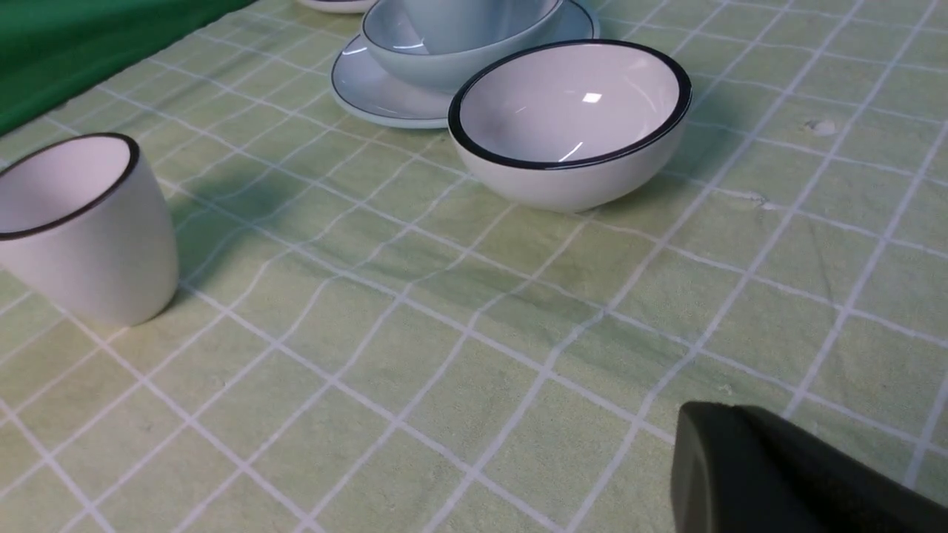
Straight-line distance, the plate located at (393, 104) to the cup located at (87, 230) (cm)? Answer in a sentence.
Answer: A straight line from the plate located at (393, 104) to the cup located at (87, 230) would be 20.5cm long.
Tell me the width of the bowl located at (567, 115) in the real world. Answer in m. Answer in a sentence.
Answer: The real-world width of the bowl located at (567, 115) is close to 0.110m.
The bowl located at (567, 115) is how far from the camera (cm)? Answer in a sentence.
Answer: Measured from the camera, the bowl located at (567, 115) is 35.2cm away.
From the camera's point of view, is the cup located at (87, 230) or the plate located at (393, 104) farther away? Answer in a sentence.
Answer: When the plate located at (393, 104) and the cup located at (87, 230) are compared by camera distance, the farther is the plate.
